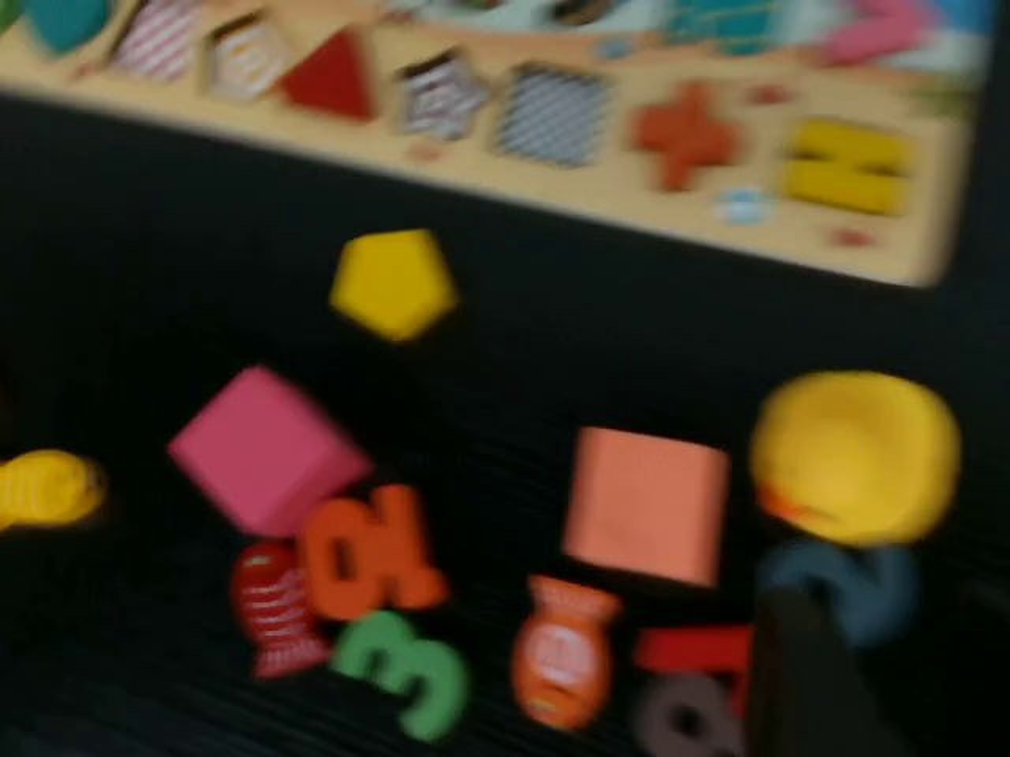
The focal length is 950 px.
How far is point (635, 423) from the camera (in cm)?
31.2
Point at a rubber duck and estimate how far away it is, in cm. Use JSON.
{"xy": [854, 448], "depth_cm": 26.4}
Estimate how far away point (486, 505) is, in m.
0.311
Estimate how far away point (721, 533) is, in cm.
29.9
